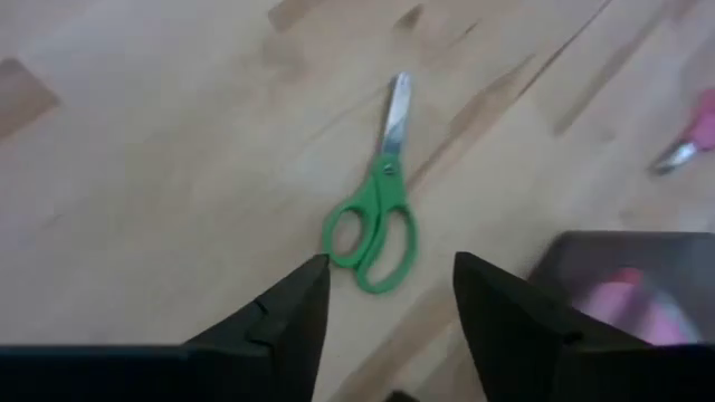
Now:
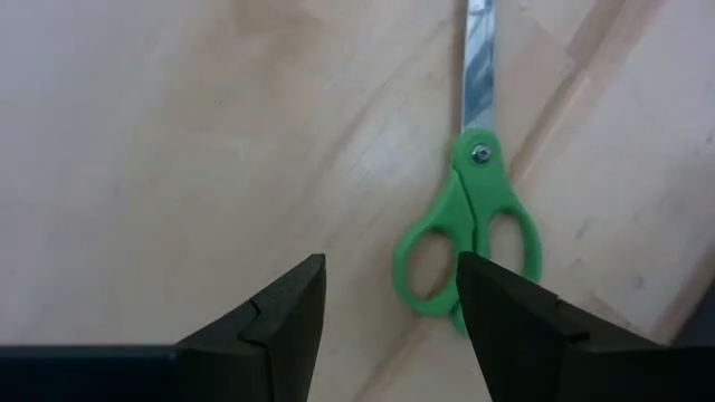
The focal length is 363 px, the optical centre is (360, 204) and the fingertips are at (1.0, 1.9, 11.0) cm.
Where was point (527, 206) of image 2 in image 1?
[414, 209]
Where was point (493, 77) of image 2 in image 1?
[404, 128]
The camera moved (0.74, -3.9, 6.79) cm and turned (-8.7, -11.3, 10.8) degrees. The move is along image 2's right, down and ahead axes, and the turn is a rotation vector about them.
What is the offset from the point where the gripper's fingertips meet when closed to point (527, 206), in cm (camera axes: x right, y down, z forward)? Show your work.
Match in image 1: (414, 209)
Lens distortion: small
With the camera's turn undone = (414, 209) rotated by (8.7, 11.3, -10.8) degrees = (486, 135)
Disparity in y = 135 - 206 = -71 px
Pixels from centre = 135 - 204 = -69 px
Depth = (focal length × move down - pixels from centre × move ahead) / disparity = (363 × (-3.9) - (-69) × 6.79) / (-71) = (-1415.7 - (-468.51)) / (-71) = -947.19 / (-71) = 13.3 cm
Right of the camera = (x - centre x) × depth / focal length = (527 - 360) × 13.3 / 363 = 6.1 cm
Down from the camera = (y - centre y) × depth / focal length = (206 - 204) × 13.3 / 363 = 0.1 cm
From the fingertips = (right, down, depth) - fingertips = (6.1, 0.1, 13.3) - (1.0, 1.9, 11.0) = (5.1, -1.8, 2.3) cm
Between the fingers? no
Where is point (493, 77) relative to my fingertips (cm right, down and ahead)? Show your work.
Match in image 1: (404, 128)
Lens distortion: small
With the camera's turn undone = (404, 128) rotated by (8.7, 11.3, -10.8) degrees = (461, 49)
Disparity in x = 461 - 493 = -32 px
Pixels from centre = 461 - 360 = 101 px
Depth = (focal length × move right - pixels from centre × move ahead) / disparity = (363 × 0.74 - 101 × 6.79) / (-32) = (268.62 - 685.79) / (-32) = -417.17 / (-32) = 13.0 cm
Right of the camera = (x - centre x) × depth / focal length = (493 - 360) × 13.0 / 363 = 4.8 cm
Down from the camera = (y - centre y) × depth / focal length = (77 - 204) × 13.0 / 363 = -4.5 cm
From the fingertips = (right, down, depth) - fingertips = (4.8, -4.5, 13.0) - (1.0, 1.9, 11.0) = (3.8, -6.4, 2.0) cm
Between the fingers? no
